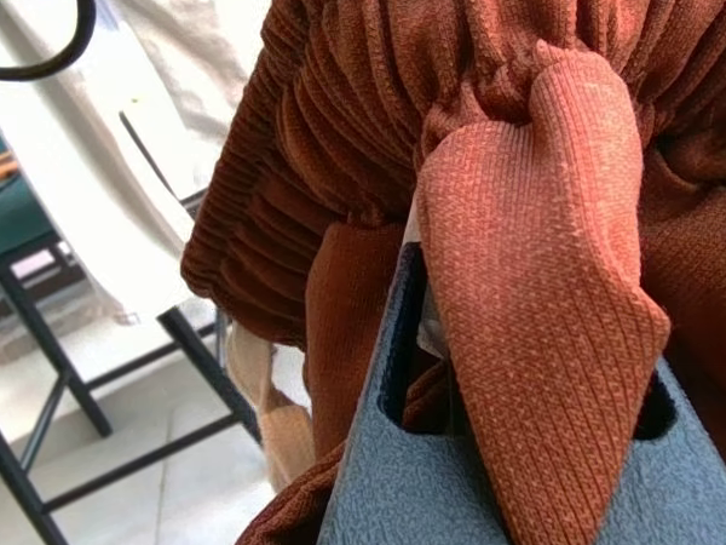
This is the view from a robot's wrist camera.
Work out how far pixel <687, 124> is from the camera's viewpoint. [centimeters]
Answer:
11.6 cm.
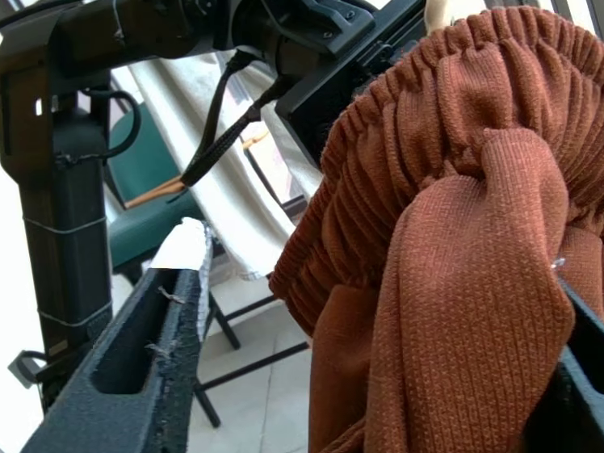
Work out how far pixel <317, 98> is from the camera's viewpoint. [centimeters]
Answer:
28.9 cm.
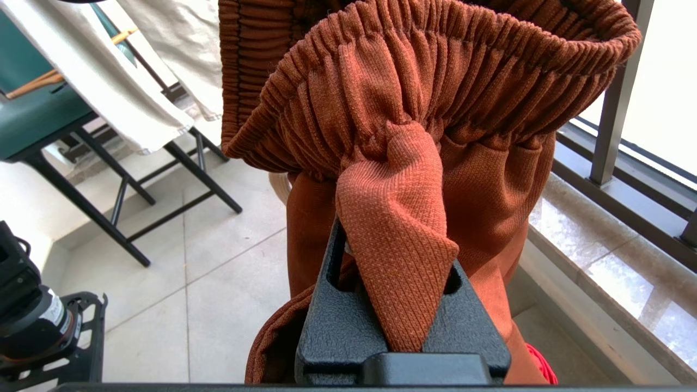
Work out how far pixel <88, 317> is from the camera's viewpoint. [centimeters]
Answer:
57.8 cm.
